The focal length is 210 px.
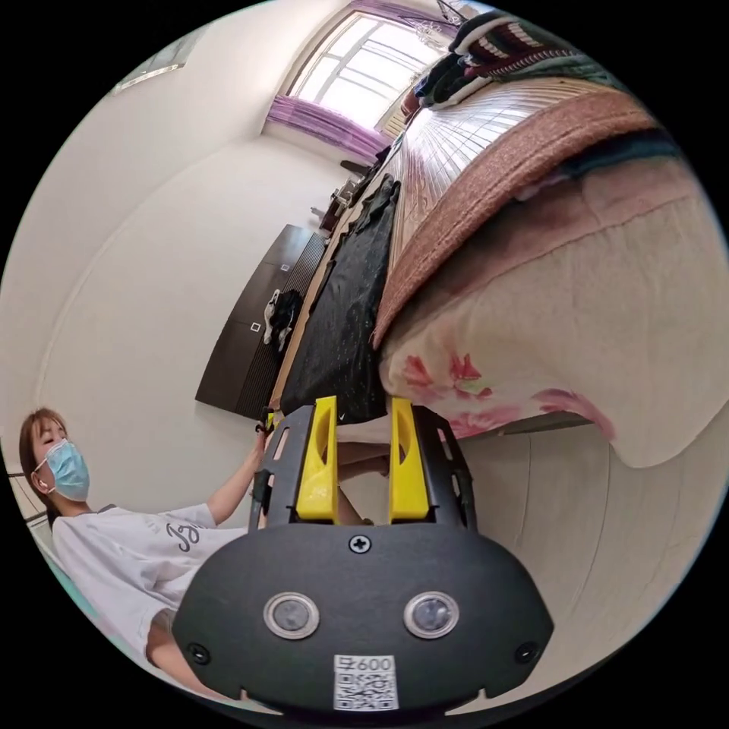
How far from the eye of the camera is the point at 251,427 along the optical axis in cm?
174.6

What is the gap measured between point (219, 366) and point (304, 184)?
314.7 centimetres

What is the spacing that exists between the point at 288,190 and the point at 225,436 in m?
3.478

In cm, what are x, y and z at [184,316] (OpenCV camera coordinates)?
(-180.3, -56.7, 163.6)

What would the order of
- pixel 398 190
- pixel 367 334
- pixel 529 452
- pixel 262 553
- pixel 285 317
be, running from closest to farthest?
1. pixel 262 553
2. pixel 367 334
3. pixel 398 190
4. pixel 529 452
5. pixel 285 317

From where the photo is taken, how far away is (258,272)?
2063 mm

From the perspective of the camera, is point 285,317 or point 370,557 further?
point 285,317

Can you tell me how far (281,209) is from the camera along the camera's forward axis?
7.657ft

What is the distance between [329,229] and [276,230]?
2.543 ft

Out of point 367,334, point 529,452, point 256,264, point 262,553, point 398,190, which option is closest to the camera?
point 262,553

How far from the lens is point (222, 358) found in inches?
68.72

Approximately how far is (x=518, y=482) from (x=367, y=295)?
831 millimetres

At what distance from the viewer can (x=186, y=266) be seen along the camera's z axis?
1.681 metres

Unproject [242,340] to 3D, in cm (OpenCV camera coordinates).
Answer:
(-118.6, -31.4, 186.0)

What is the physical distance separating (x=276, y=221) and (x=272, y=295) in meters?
1.214

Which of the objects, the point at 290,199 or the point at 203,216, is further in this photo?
the point at 290,199

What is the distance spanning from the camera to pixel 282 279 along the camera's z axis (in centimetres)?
215.7

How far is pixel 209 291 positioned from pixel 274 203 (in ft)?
5.463

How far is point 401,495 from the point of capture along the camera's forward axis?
61 millimetres

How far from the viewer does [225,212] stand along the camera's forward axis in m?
1.959

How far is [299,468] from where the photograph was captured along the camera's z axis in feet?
0.226

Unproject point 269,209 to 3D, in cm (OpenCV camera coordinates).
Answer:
(-131.3, -223.9, 224.8)

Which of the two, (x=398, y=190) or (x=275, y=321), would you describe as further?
(x=275, y=321)
